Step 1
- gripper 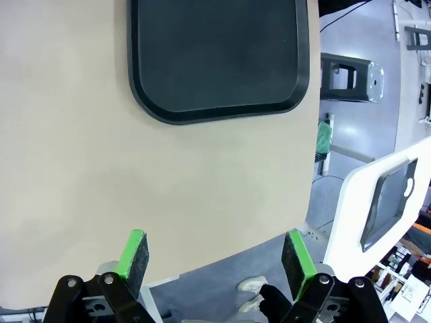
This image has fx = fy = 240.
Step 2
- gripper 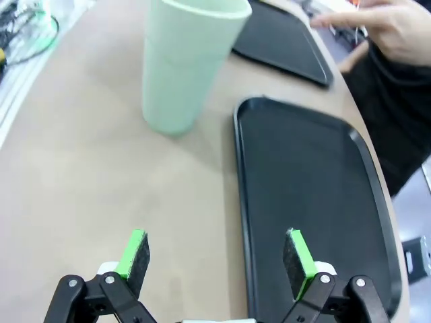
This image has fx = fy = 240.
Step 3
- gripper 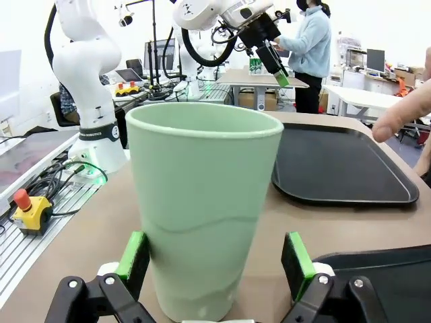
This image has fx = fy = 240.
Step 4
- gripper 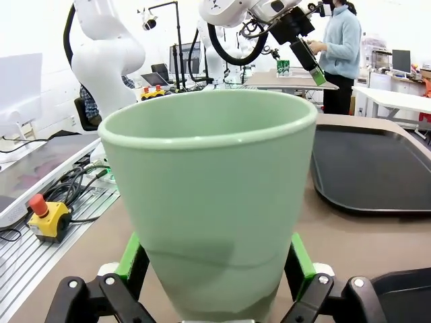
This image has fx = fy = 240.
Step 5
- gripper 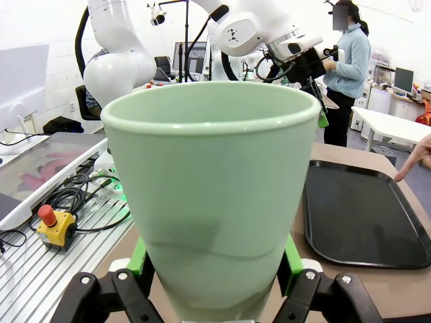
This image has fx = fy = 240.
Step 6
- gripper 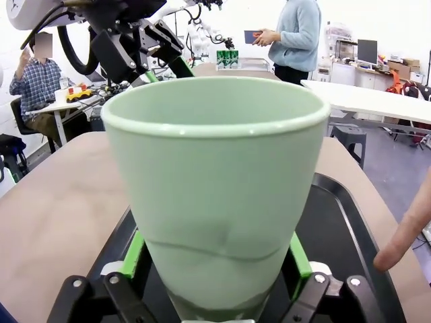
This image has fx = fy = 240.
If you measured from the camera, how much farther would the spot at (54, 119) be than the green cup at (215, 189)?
Around 163.3 cm
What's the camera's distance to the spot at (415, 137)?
Around 271.7 cm
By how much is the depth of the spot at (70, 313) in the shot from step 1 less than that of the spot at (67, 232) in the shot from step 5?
41.4 cm
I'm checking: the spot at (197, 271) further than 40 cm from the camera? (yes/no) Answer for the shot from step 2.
No
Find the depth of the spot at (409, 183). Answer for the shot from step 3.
Around 33.2 cm
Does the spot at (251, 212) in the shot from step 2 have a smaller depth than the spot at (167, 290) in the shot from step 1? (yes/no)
Yes
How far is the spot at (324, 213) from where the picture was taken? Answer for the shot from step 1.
Around 209.6 cm
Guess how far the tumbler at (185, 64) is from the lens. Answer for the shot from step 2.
Around 18.9 cm
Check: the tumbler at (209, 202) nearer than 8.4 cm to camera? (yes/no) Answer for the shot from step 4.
Yes
